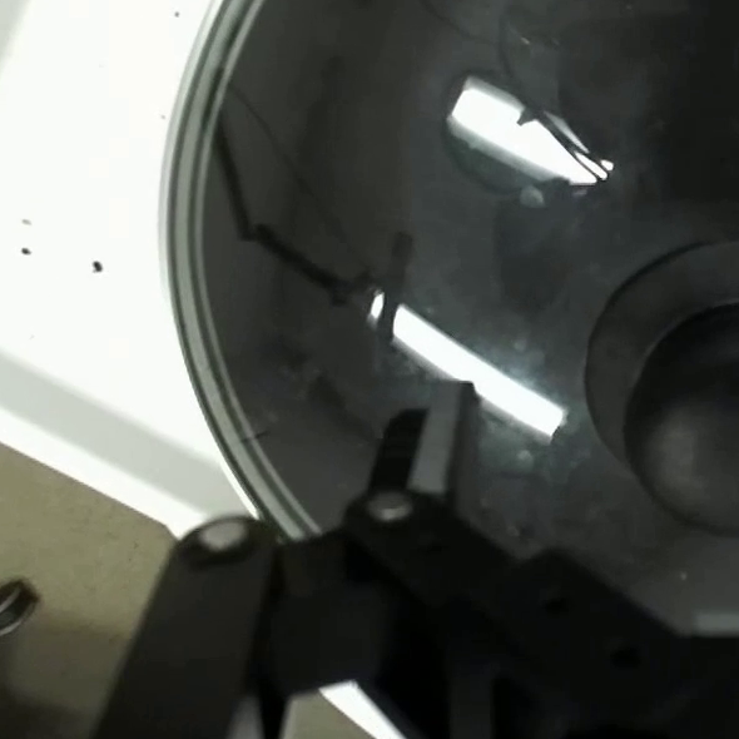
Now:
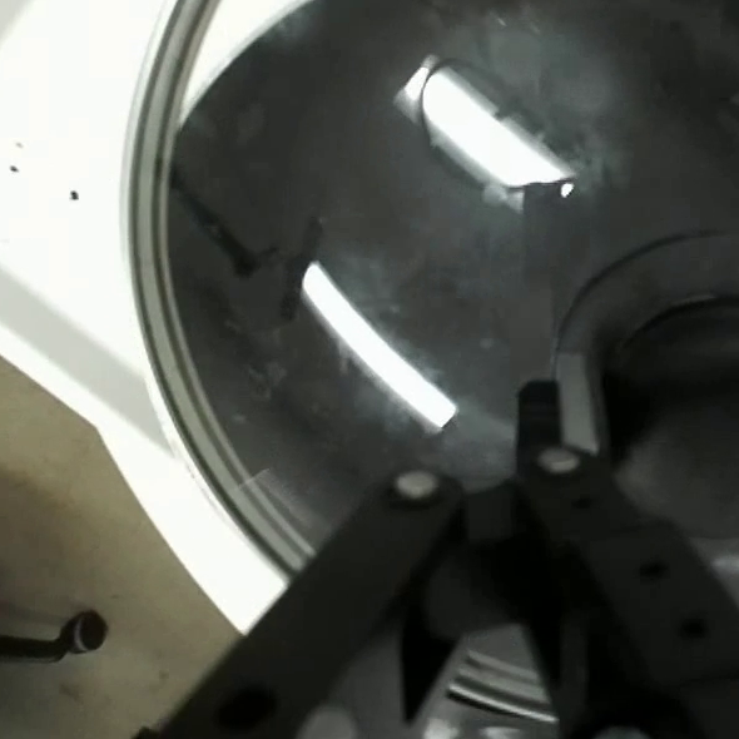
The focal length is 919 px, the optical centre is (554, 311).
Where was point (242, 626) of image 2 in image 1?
[375, 732]
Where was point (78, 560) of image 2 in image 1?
hidden
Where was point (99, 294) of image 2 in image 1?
[146, 376]
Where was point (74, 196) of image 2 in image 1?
[98, 267]
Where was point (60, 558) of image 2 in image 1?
hidden
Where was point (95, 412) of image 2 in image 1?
[166, 512]
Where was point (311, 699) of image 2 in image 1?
on the gripper
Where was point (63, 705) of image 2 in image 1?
out of view
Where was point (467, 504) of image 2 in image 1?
on the gripper
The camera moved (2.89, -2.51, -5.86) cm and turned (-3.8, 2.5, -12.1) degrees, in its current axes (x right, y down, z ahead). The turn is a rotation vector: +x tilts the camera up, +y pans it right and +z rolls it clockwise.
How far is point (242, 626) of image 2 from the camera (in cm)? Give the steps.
Same point in image 1: (375, 732)
Lens distortion: small
Corrected for the turn = (375, 732) rotated by (3.8, -2.5, 12.1) degrees = (261, 615)
Disparity in x = 261 - 242 = 19 px
Pixels from centre = 261 - 554 = -293 px
Depth = (focal length * move right - pixels from centre * move ahead) / disparity = (919 * 2.89 - (-293) * (-5.86)) / 19 = (2655.91 - 1716.98) / 19 = 938.93 / 19 = 49.4 cm
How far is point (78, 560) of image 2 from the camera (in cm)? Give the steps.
Same point in image 1: hidden, so can't triangulate
Estimated depth: about 160.0 cm
